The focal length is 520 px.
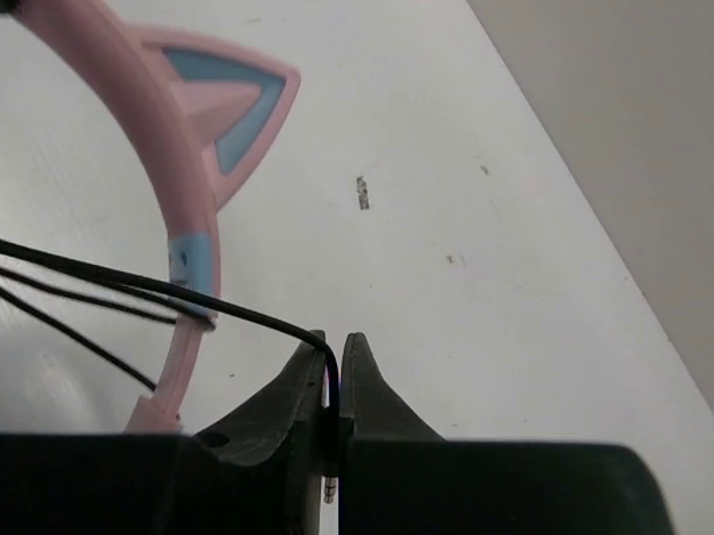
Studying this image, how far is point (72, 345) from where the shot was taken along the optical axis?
11.54 inches

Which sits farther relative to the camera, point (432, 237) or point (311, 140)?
point (432, 237)

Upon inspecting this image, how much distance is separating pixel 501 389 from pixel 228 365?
0.799ft

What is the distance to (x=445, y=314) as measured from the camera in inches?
17.69

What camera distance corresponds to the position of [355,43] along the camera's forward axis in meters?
0.504

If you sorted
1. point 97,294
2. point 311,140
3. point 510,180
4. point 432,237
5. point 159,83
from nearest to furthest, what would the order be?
point 159,83, point 97,294, point 311,140, point 432,237, point 510,180

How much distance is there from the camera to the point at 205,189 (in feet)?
0.468

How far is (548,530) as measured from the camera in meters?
0.030

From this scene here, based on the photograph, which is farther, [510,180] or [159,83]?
[510,180]

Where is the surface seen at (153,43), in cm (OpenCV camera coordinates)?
(-5.3, -5.8, 13.5)

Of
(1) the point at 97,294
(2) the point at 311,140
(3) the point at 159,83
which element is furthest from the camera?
(2) the point at 311,140

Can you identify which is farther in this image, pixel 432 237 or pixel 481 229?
pixel 481 229

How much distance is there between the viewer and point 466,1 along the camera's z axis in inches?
25.12

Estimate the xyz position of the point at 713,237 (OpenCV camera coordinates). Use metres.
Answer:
(0.380, -0.032, 0.552)

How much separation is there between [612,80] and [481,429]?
40.0cm

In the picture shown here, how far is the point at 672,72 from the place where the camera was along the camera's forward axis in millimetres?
519

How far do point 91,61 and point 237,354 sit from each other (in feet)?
0.782

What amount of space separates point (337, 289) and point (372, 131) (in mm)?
162

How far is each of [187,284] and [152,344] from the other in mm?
196

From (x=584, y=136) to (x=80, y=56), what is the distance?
589 mm

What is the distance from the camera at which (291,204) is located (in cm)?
40.3

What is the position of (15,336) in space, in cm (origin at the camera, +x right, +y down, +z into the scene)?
(-18.5, 3.7, 28.0)

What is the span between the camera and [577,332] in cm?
53.8
